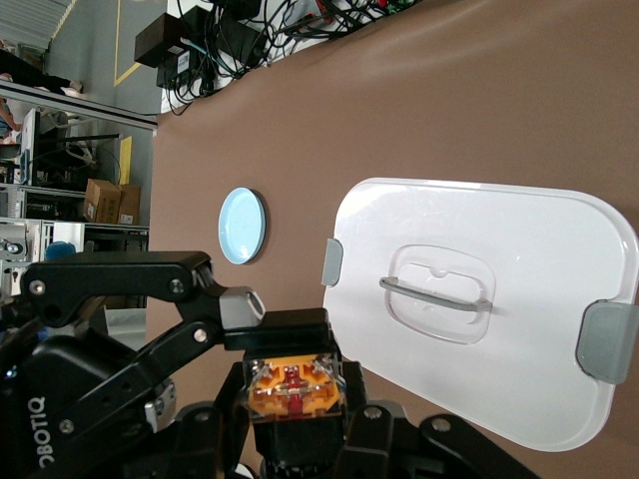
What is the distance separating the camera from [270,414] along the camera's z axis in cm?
13.9

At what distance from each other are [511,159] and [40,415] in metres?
0.543

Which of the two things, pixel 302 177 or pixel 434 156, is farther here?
pixel 302 177

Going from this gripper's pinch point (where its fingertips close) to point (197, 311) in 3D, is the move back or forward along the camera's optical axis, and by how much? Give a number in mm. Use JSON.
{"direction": "back", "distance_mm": 22}

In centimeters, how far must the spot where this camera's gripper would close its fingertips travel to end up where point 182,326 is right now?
5.4

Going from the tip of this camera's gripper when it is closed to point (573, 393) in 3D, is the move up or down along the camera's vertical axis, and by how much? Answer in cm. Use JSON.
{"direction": "down", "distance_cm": 6.9}

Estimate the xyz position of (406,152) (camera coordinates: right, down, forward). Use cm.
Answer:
(13.8, -14.5, 62.7)

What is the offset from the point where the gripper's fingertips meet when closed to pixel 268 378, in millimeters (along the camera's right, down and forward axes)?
(-9, -10, -24)

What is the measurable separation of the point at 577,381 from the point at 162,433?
1.109 feet

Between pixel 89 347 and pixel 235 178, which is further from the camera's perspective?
pixel 235 178

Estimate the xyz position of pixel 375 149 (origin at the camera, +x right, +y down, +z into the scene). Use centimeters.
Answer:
(9.4, -16.0, 67.3)

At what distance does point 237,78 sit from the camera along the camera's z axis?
0.988 m

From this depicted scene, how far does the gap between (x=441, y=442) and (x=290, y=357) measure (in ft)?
0.192

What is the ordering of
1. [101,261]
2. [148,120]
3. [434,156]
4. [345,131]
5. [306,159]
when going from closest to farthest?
[101,261] < [434,156] < [345,131] < [306,159] < [148,120]

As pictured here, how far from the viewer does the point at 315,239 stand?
30.28 inches

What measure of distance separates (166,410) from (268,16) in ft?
3.217

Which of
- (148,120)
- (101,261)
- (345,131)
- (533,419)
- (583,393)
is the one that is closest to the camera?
(101,261)

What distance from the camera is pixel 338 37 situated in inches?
29.40

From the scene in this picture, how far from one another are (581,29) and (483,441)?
1.790ft

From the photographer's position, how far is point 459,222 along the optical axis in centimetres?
40.0

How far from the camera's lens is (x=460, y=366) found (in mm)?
392

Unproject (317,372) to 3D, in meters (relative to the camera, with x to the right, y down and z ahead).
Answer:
(-0.002, 0.048, 0.141)

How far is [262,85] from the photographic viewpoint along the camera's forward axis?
917mm

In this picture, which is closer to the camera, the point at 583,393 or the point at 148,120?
the point at 583,393

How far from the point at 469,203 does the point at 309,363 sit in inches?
12.17

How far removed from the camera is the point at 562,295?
0.330 m

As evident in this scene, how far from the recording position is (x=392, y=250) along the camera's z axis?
0.454 m
